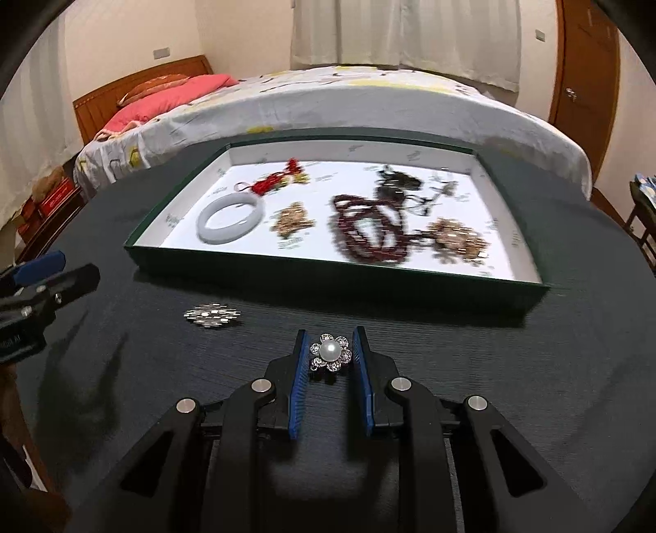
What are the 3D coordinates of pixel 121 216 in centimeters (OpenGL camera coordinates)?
(-32.0, 9.0, -27.5)

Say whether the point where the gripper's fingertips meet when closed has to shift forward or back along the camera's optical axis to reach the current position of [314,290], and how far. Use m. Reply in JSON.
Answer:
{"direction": "forward", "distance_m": 0.024}

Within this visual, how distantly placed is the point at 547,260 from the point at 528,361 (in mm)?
112

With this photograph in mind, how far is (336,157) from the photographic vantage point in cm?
28.7

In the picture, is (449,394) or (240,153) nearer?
(449,394)

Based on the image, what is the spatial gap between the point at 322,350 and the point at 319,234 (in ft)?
0.345

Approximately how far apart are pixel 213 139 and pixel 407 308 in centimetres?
65.5

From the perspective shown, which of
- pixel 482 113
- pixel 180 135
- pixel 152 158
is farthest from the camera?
pixel 152 158

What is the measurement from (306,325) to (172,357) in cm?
9.4

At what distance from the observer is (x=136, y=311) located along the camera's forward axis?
6.31 inches

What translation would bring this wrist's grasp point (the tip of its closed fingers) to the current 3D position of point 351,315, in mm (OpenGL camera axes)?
(11, 12, -22)

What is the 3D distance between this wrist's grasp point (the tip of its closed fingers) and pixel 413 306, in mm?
55

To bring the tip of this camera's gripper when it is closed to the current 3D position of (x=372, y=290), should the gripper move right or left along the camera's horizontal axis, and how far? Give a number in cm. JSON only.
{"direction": "right", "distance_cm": 2.2}

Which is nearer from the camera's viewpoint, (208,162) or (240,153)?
(208,162)

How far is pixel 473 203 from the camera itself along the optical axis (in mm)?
221

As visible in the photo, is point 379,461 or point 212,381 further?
point 212,381

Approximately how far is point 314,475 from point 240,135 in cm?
63.5

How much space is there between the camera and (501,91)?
44.84 inches

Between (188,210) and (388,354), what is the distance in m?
0.254

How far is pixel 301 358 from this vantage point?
3.73 inches

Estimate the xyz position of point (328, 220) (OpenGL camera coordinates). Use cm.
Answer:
(-0.3, 4.7, -21.2)

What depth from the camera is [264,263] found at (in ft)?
0.461

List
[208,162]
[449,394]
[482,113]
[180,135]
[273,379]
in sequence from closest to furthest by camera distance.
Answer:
[273,379] < [449,394] < [208,162] < [482,113] < [180,135]

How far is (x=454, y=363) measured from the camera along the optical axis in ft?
0.409

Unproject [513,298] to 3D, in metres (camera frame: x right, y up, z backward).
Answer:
(0.111, -0.014, -0.123)

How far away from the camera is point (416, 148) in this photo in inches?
10.18

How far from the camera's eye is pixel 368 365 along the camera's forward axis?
0.090m
